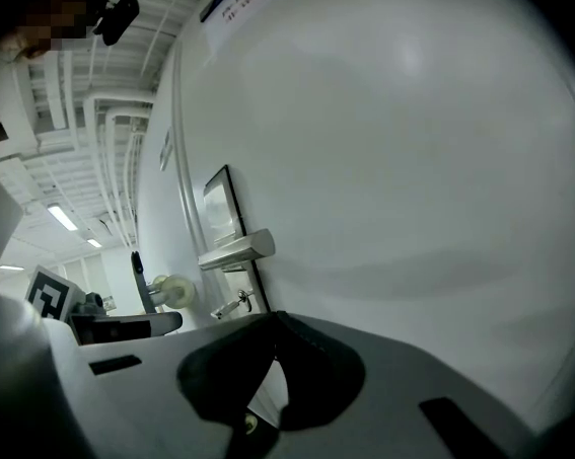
Is it the spot at pixel (379, 183) or the spot at pixel (322, 200) that's farther from the camera?
The spot at pixel (322, 200).

Tell which is farther away: the spot at pixel (245, 301) or the spot at pixel (231, 253).
The spot at pixel (245, 301).

how far away is the spot at pixel (163, 329) from the camera in this shot
Approx. 12.7 centimeters.

